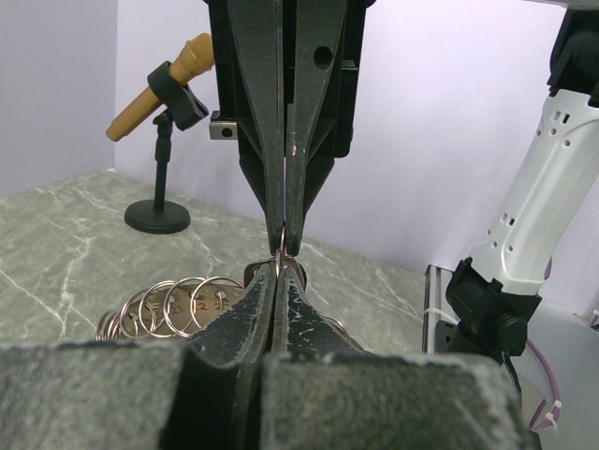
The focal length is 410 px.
How far is pixel <287, 297> from where the picture was taken? A rough figure will do.
Answer:
4 inches.
how far apart pixel <550, 339> and pixel <495, 345>
A rough figure will do.
Answer:
11 inches.
I'd like the distance from the camera to pixel <550, 339>. A rough figure will do.
Answer:
25 inches.
What is the true 3D distance from pixel <287, 297> to pixel <314, 194>? A rough figure will do.
Answer:
4 inches.
camera to pixel <442, 175> distance pls
A rough figure will do.
Answer:
28 inches.
Find the depth of pixel <495, 345>. A rough figure will do.
Answer:
17 inches.
What distance separates pixel <314, 194> from the camera? A rough figure will do.
Answer:
8 inches.
Depth reading at pixel <516, 276>? A rough figure will do.
Answer:
16 inches.
